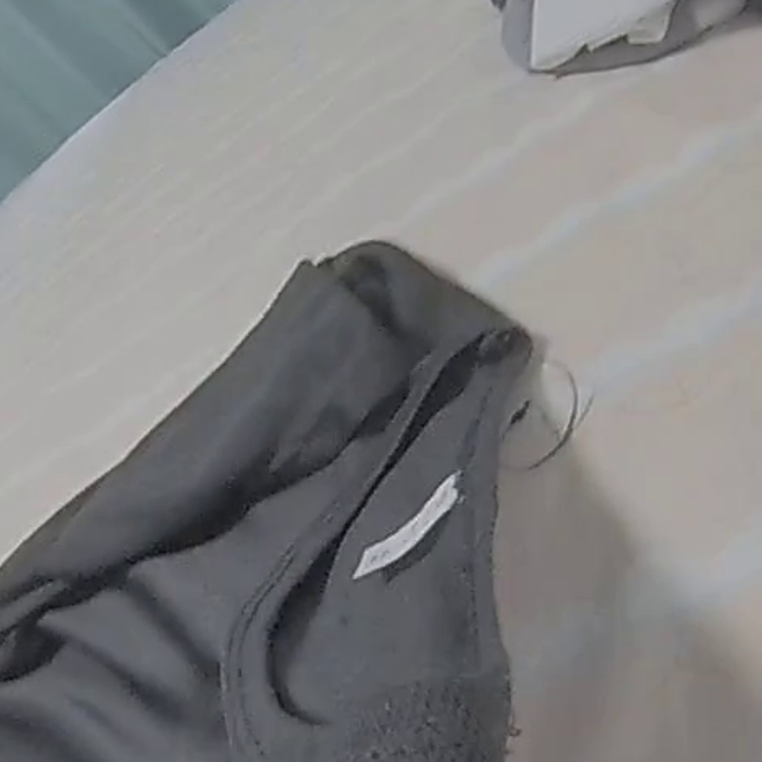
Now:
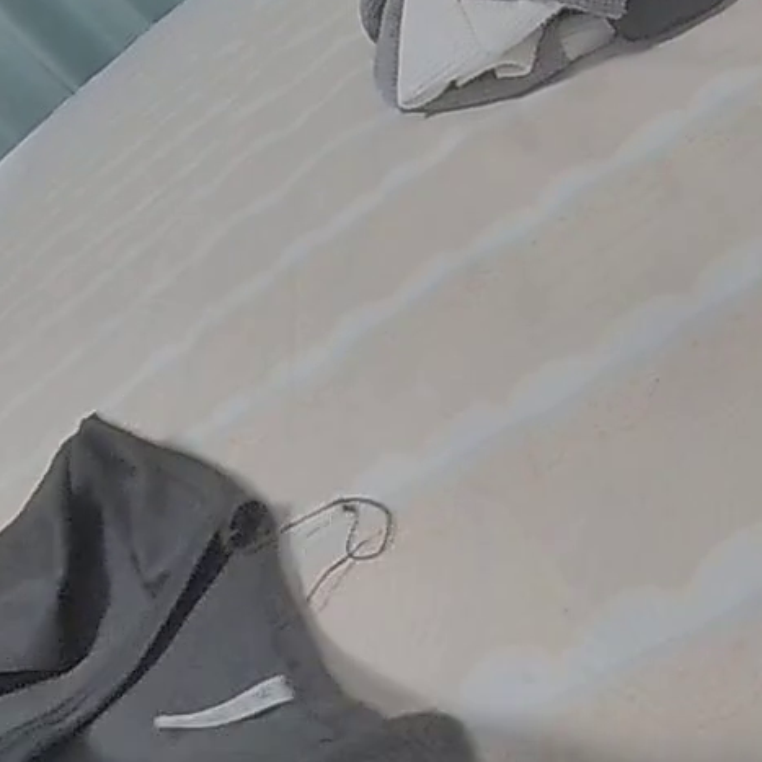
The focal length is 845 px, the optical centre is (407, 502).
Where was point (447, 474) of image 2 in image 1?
[595, 399]
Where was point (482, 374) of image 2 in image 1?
[626, 311]
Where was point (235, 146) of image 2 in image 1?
[354, 104]
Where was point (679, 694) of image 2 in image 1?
out of view
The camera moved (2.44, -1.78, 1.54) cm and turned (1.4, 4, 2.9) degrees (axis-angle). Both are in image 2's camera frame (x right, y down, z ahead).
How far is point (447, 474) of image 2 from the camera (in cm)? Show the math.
In image 1: (595, 399)
Lens distortion: small
Without the rotation = (595, 399) rotated by (-1.4, -4, -2.9) degrees = (529, 413)
Parallax in x = 529 - 447 = 82 px
Pixels from centre = 529 - 407 = 122 px
Depth = (focal length * move right - pixels from centre * move ahead) / parallax = (845 * 2.44 - 122 * 1.54) / 82 = (2061.8 - 187.88) / 82 = 1873.92 / 82 = 22.9 cm
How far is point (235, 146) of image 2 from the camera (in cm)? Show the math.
In image 1: (354, 104)
Lens distortion: too large to triangulate
Depth by eye: about 49.2 cm
